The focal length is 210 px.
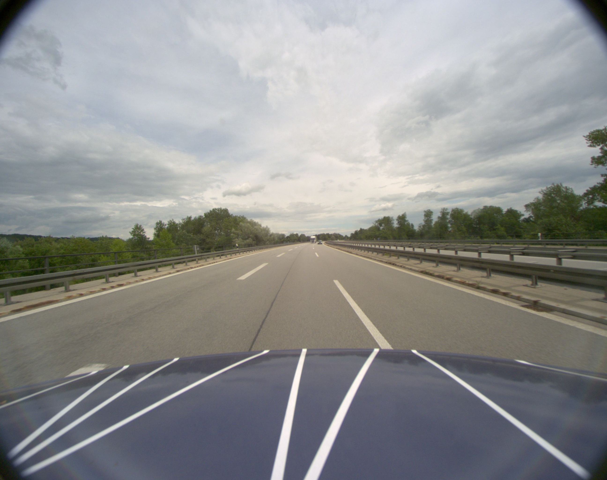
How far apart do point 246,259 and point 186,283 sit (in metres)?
10.5

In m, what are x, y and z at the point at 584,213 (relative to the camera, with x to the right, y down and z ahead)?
(44.61, -4.59, 33.93)

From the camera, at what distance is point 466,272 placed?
26.4 feet

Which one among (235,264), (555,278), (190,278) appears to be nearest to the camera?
(555,278)

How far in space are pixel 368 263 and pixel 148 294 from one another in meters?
11.6

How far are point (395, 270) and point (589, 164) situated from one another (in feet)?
168

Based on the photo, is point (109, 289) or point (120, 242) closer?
point (109, 289)

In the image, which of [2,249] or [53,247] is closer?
[2,249]

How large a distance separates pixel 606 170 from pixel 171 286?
55.3 m

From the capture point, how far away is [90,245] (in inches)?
2354

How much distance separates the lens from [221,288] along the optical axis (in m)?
7.63

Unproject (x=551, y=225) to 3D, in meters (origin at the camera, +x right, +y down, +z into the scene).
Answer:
(32.86, -2.26, 28.40)

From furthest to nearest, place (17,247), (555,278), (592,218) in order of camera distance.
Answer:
(592,218) > (17,247) > (555,278)

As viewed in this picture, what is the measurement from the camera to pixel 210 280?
9050 millimetres

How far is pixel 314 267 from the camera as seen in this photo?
12.7m

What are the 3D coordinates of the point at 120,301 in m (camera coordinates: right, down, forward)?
(-5.34, 1.71, 6.17)

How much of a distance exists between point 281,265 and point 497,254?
1070cm

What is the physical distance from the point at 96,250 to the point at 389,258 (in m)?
80.7

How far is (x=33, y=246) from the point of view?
4052cm

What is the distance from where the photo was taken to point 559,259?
5811 mm

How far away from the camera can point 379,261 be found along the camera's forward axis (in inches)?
565

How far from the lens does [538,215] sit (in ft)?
126

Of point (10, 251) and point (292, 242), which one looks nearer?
point (10, 251)
